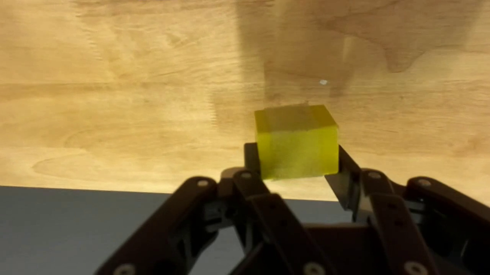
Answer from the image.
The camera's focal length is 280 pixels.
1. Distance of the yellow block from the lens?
5.7 in
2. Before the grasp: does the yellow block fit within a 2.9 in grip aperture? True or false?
True
